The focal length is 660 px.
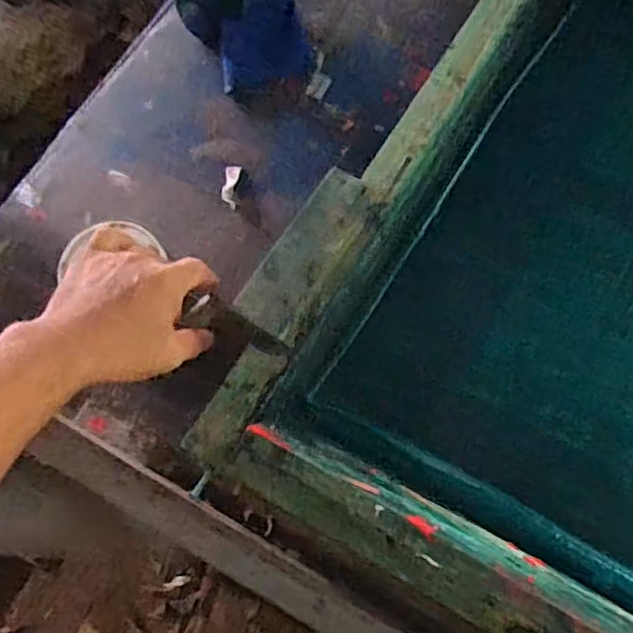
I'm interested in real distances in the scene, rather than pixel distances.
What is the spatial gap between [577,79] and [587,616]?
511mm

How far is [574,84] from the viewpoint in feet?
2.148

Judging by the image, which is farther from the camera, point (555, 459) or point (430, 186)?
point (430, 186)

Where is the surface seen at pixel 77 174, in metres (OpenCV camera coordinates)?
(-0.230, -0.134, 0.716)

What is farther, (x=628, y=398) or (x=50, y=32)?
(x=50, y=32)

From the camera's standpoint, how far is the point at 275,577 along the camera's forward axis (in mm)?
537

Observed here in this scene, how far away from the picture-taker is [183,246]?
64.6cm

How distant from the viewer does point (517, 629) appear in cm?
44.2

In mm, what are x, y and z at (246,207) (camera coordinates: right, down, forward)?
(-61, -98, 659)

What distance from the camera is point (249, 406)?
53.8 centimetres

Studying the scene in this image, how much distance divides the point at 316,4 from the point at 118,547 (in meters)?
1.235

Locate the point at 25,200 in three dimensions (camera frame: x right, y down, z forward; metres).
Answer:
(-0.274, -0.105, 0.702)

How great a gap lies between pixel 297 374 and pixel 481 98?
1.083 ft

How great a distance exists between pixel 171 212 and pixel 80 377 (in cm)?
23.5

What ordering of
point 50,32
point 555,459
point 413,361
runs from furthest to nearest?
point 50,32 > point 413,361 > point 555,459

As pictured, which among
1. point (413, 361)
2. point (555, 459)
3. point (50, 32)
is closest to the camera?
point (555, 459)

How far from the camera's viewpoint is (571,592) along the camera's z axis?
1.393ft

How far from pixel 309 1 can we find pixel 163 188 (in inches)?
10.23

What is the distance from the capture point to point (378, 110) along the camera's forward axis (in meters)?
0.696

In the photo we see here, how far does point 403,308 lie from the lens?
0.593 metres

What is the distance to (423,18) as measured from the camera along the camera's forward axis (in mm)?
733

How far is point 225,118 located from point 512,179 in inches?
11.53

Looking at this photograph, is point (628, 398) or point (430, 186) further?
point (430, 186)
